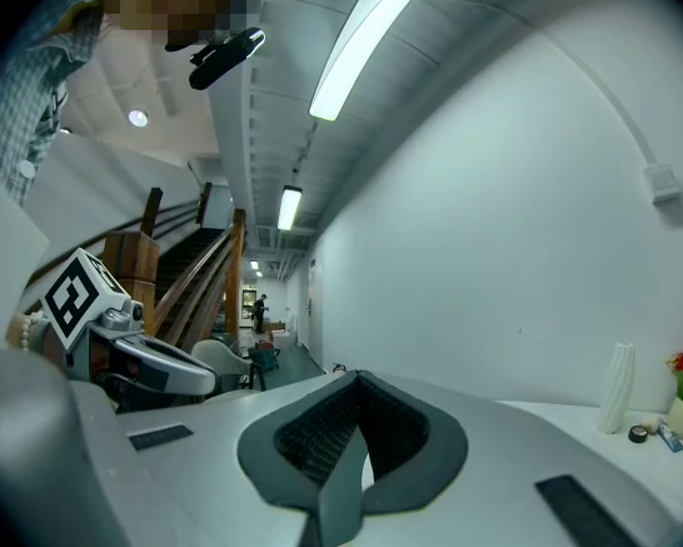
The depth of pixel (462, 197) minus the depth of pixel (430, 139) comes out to -0.18 m.
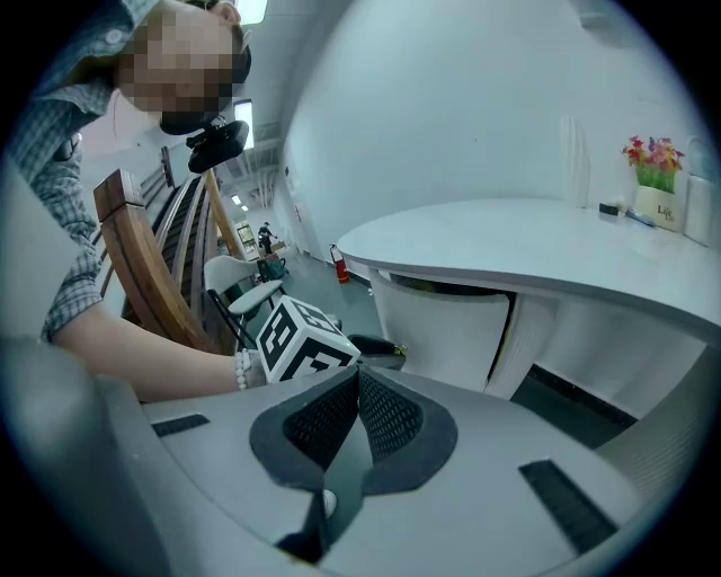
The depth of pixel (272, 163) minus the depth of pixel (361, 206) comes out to 1.95 m.
